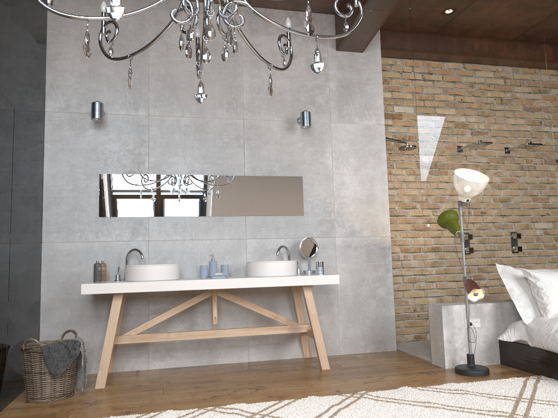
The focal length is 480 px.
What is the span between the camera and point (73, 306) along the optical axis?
405cm

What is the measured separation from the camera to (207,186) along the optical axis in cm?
441

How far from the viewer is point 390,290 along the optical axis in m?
4.71

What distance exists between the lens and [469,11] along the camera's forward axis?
4516 millimetres

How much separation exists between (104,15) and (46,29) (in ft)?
6.69

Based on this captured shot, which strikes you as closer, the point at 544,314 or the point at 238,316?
the point at 544,314

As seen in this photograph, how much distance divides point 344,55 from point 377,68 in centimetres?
37

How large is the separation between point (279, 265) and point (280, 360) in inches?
37.5

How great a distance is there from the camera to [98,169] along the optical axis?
422 cm

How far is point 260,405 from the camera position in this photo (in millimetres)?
2987

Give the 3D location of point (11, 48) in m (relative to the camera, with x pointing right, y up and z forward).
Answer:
(-1.81, 1.09, 3.28)

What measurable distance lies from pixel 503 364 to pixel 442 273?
86 cm

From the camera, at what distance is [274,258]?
14.7 ft

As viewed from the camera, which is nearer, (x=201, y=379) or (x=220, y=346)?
(x=201, y=379)

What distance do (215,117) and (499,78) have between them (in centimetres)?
267

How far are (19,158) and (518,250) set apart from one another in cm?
418

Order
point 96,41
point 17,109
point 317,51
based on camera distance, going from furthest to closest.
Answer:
1. point 96,41
2. point 17,109
3. point 317,51

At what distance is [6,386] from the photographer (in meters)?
3.14

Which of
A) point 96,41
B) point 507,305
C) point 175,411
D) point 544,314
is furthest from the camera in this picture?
point 96,41

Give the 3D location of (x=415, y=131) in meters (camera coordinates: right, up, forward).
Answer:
(1.54, 0.87, 5.44)

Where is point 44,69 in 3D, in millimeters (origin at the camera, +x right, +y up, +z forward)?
(-2022, 1205, 4166)

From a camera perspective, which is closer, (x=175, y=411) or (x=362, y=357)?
(x=175, y=411)

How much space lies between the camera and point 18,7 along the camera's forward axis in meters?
3.44
